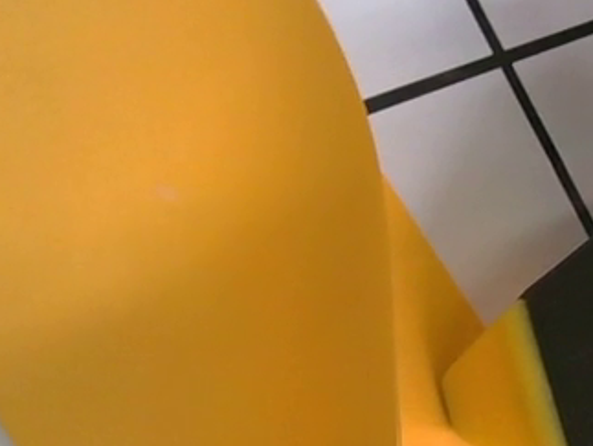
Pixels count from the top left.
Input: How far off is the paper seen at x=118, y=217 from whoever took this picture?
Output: 6.1 in.
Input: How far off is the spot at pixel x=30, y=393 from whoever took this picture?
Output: 5.6 in.
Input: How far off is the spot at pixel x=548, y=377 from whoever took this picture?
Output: 4.8 in.
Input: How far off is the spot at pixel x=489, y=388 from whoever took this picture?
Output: 5.4 in.
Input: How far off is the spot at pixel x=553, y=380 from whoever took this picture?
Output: 4.8 in.
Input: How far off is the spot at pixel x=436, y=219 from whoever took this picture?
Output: 6.7 in.
